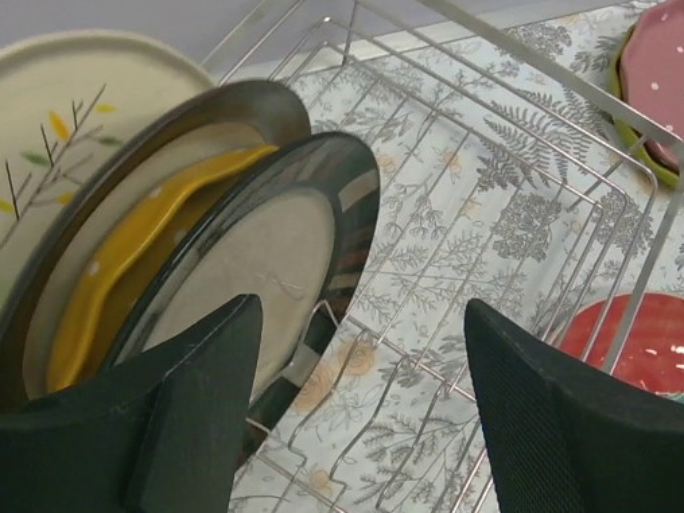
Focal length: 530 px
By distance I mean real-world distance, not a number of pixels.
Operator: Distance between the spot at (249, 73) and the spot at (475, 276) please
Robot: 25.1 cm
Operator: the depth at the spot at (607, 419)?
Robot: 6.2 cm
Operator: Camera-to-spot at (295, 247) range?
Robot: 28.7 cm
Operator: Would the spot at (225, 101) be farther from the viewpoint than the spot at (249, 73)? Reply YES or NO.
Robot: NO
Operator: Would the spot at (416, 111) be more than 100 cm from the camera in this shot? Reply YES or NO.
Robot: NO
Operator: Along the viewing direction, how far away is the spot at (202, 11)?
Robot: 38.6 cm
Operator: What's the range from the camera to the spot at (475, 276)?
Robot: 42.2 cm
